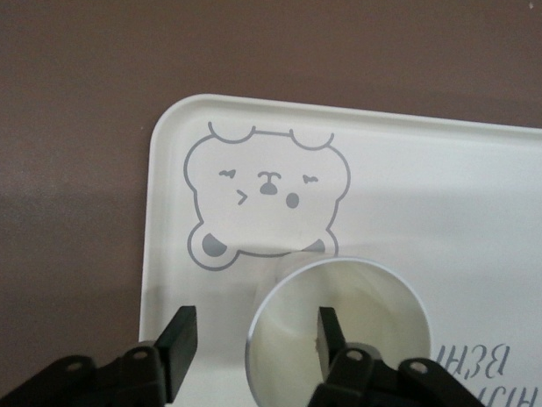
Q1. I wonder if the cup seen at (380, 312) is further away from the camera than the spot at (142, 377). Write 1 for yes and 0 for no.
A1. 1

Q2. If you stretched a string from the spot at (85, 360) straight to the spot at (67, 277), how long would it be?
A2. 11.0 centimeters

Q3. From this vantage point, how far off is the spot at (444, 201)?
A3. 22.4 centimeters

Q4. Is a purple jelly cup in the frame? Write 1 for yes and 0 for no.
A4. 0

